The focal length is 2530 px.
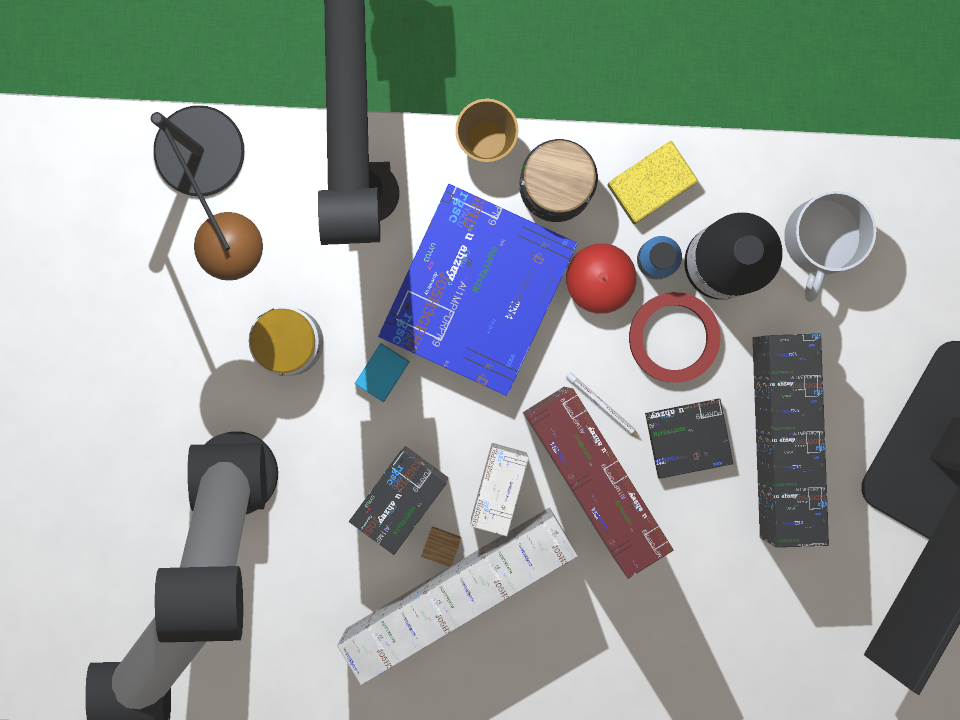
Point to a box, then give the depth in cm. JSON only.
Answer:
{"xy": [598, 481], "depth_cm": 265.4}

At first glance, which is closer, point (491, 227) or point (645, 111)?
point (491, 227)

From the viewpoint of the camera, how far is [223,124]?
2.953 metres

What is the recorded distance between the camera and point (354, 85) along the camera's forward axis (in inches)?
98.36

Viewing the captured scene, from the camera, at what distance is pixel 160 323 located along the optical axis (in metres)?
2.966

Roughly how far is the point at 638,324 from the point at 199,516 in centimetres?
58.1

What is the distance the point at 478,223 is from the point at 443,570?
1.343 feet

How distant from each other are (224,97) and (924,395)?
4.403 ft

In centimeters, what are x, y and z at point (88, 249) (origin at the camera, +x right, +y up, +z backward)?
(-45.9, 13.0, -296.7)

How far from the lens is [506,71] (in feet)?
12.598

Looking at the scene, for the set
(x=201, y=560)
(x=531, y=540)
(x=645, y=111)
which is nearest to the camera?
(x=201, y=560)

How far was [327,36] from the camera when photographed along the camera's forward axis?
8.301ft

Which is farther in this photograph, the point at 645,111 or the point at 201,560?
the point at 645,111

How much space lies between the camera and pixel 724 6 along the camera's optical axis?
12.598ft

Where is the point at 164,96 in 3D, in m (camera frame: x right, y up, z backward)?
(-0.479, 0.400, -3.840)

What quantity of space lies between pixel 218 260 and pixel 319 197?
17.9cm

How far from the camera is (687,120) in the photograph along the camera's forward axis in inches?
151.15

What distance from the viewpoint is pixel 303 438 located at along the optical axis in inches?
116.74
